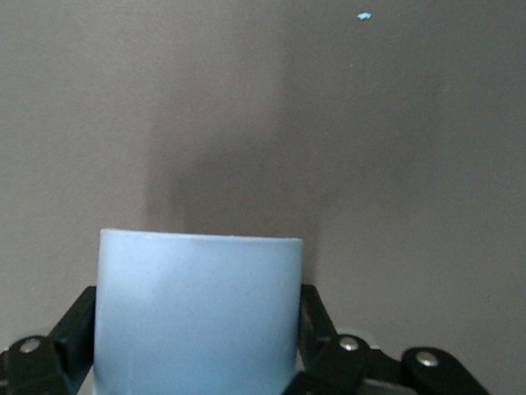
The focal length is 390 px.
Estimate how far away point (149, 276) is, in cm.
11.6
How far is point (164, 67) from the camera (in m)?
0.22
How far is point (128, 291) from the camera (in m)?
0.12
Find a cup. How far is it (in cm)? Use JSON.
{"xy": [198, 311], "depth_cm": 11.4}
